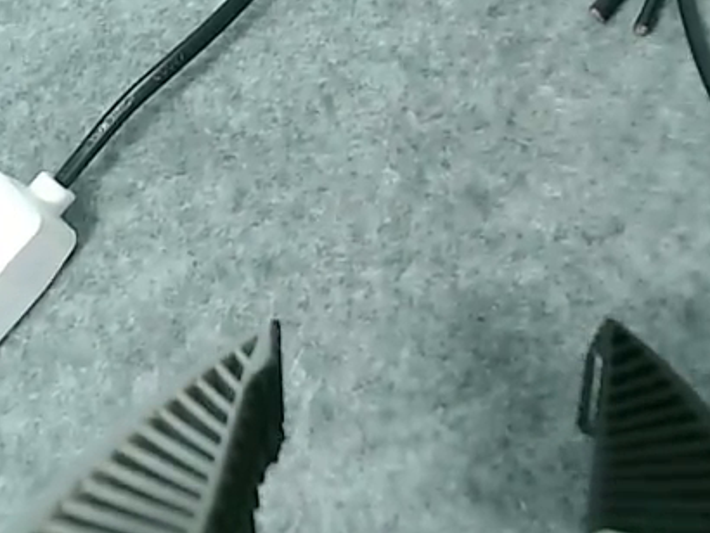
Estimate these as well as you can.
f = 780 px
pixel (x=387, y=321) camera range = 17.6 cm
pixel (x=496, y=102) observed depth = 18.3 cm
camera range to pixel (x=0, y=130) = 23.1 cm
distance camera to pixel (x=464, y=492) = 16.0 cm
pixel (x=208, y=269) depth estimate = 19.5 cm
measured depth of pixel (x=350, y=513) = 16.6 cm
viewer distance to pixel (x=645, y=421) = 10.0 cm
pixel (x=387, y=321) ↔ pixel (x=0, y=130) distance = 13.6 cm
